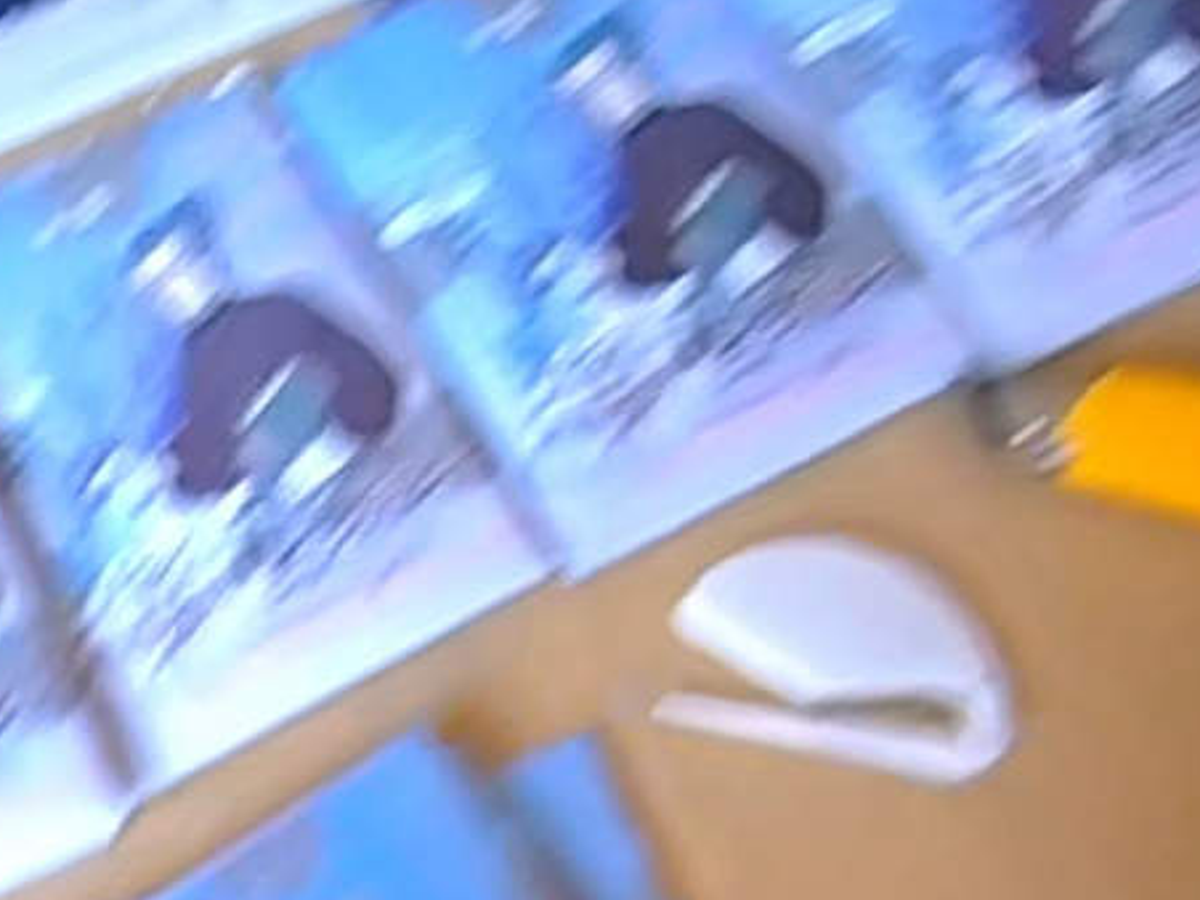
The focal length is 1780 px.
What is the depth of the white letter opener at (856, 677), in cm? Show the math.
Endpoints: (670, 618), (1016, 693)
True span ≈ 7.7 cm
Span in the image = sqrt((1016 - 670)^2 + (693 - 618)^2) = 354 px
Distance = focal length * true span / span in the image = 1780 * 7.7 / 354 = 38.7 cm
